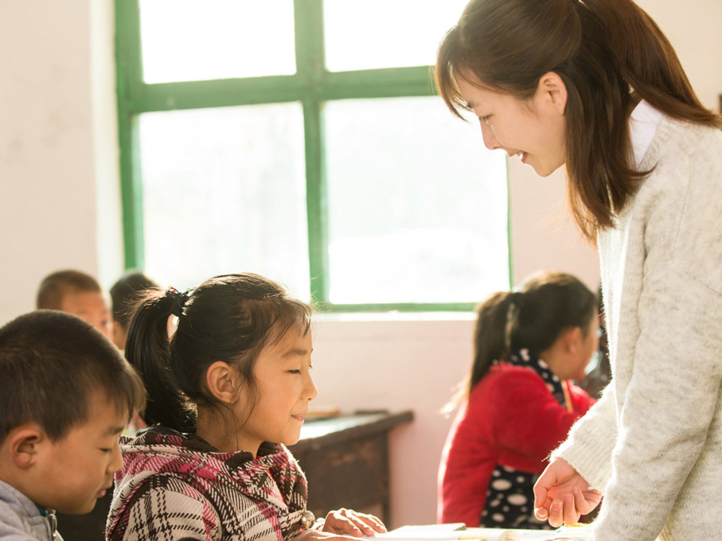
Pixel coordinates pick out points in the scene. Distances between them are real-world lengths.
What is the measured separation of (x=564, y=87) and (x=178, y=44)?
110 inches

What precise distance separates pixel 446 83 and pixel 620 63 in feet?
0.77

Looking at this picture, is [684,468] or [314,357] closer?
[684,468]

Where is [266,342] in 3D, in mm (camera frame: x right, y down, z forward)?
(-142, 108, 1465)

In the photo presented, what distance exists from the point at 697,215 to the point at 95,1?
3042 millimetres

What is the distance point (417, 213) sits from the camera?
3.58 meters

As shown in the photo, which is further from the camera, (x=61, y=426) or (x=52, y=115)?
(x=52, y=115)

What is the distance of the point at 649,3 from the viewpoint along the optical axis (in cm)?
315

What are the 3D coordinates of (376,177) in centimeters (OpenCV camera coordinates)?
(6, -34, 360)

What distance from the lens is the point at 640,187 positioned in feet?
3.79

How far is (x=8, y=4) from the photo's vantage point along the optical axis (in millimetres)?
3696

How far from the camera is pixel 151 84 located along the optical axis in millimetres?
3753

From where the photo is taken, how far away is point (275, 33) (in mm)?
3662

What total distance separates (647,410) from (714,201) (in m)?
0.24

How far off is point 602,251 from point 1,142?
2.97 metres

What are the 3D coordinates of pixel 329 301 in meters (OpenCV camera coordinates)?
(-0.12, 0.11, 3.65)

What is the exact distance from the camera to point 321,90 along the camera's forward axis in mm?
3587

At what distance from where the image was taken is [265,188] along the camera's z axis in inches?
145

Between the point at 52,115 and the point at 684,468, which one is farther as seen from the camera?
the point at 52,115

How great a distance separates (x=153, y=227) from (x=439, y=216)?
3.68 ft

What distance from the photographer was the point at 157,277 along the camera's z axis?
11.9 ft
